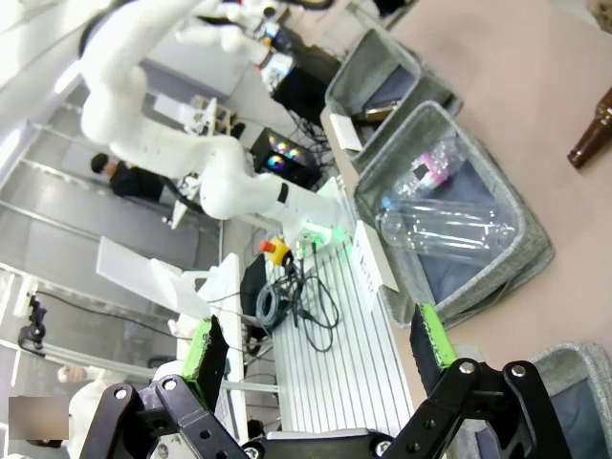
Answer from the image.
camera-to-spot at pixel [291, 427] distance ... 2.9 ft
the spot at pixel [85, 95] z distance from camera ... 12.6 ft
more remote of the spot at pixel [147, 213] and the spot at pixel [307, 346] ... the spot at pixel [147, 213]
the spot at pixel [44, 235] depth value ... 8.8 ft
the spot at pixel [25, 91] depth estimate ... 9.0 ft
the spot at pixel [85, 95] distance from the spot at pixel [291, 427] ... 16.1 ft
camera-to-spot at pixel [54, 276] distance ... 8.4 ft
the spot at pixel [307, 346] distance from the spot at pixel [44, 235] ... 10.1 ft
